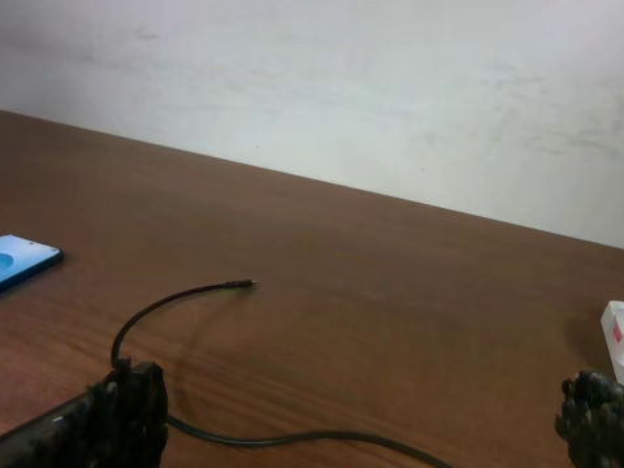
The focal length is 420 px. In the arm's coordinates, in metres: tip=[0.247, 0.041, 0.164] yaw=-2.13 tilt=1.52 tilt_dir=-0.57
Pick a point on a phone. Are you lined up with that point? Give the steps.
Phone: at (4, 260)
Spot straight below the gripper: below the picture
Gap right in the picture ≈ -0.322 m
Gap up in the picture ≈ 0.258 m
Picture right, in the arm's axes = (cos(yaw), sin(yaw)) = (cos(-2.13), sin(-2.13)) = (-0.531, -0.848)
Picture up, in the arm's axes = (-sin(yaw), cos(yaw)) = (0.848, -0.531)
Move = gap right · picture right + gap up · picture up = -0.322 · (-0.531, -0.848) + 0.258 · (0.848, -0.531) = (0.390, 0.136) m
New position = tip + move = (0.247, 0.041) + (0.390, 0.136) = (0.637, 0.177) m
Distance to move = √(0.390² + 0.136²) = 0.413 m
Lined up (within 0.02 m)? 0.413 ≥ 0.02, so no
